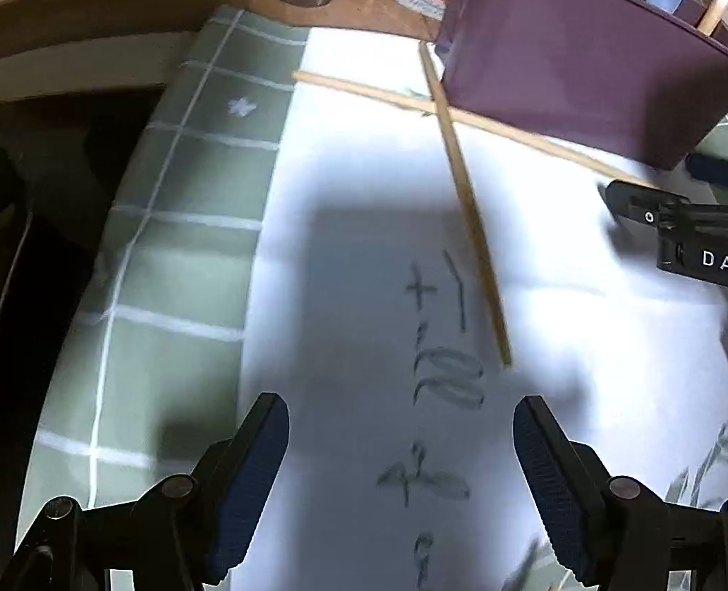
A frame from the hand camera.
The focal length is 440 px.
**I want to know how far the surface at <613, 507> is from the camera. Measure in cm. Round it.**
Looks like 7 centimeters.

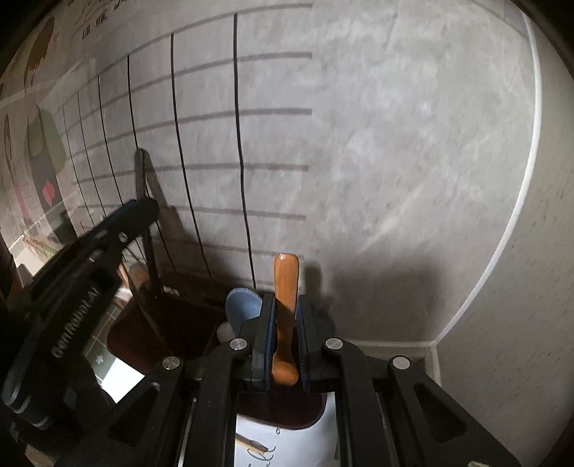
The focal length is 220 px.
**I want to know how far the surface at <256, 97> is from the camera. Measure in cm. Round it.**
Looks like 9 centimeters.

